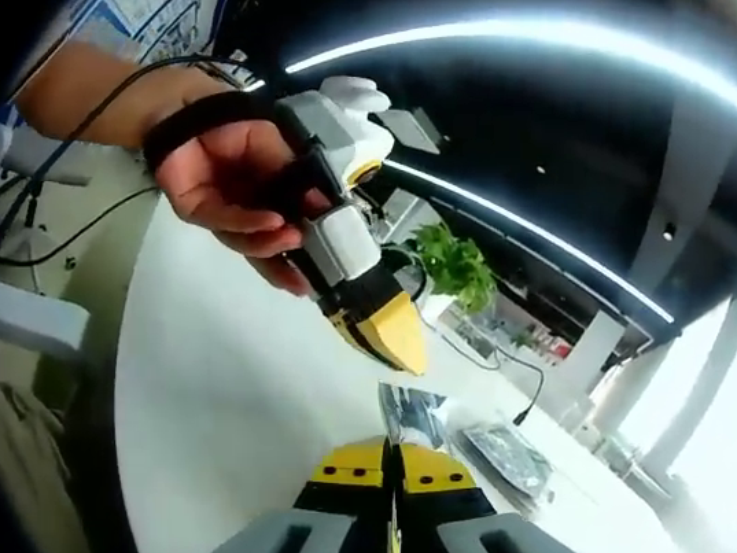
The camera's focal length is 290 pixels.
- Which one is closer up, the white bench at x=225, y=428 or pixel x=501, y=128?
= white bench at x=225, y=428
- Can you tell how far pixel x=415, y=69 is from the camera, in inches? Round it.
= 108
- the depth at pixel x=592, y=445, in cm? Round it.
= 178
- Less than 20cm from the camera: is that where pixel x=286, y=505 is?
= yep
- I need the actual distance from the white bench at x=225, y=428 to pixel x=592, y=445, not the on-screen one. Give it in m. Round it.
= 3.10
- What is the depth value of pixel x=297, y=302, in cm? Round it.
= 35
